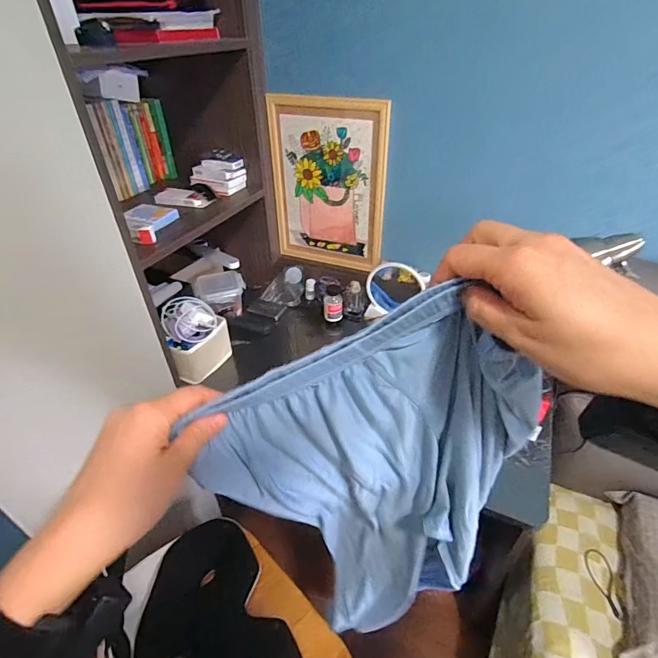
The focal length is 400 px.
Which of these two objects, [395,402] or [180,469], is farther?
[395,402]

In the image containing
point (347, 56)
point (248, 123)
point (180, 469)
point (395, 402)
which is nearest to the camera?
point (180, 469)

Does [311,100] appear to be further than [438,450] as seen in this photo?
Yes

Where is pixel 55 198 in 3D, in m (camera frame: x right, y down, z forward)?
(-0.479, -0.229, 0.694)

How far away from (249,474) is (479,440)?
20.1 centimetres

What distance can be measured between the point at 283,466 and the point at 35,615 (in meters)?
0.20

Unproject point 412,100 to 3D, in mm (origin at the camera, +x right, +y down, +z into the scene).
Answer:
(213, -585, 1016)

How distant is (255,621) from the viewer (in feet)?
3.00

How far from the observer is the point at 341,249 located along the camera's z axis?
1221 millimetres

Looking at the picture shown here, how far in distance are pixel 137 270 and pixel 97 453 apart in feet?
2.12

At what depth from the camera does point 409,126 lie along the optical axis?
3.481 ft

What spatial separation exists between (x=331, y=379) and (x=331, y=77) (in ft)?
3.21

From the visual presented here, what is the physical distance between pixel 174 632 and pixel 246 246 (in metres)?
1.04

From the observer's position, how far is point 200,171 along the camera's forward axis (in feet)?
3.65

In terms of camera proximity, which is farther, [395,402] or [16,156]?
[16,156]

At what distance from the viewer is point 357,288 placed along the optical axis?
3.867 feet

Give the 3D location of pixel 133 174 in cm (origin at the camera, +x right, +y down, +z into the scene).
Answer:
(-53.5, -42.2, 108.6)

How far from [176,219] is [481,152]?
0.79 m

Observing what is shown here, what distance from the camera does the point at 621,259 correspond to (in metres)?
0.79

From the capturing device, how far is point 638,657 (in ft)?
2.42

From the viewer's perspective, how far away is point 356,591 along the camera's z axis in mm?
659

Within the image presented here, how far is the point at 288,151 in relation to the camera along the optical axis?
110.1 cm

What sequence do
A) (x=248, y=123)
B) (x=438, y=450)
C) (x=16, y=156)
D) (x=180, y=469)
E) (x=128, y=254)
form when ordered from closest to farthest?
(x=180, y=469), (x=438, y=450), (x=16, y=156), (x=128, y=254), (x=248, y=123)
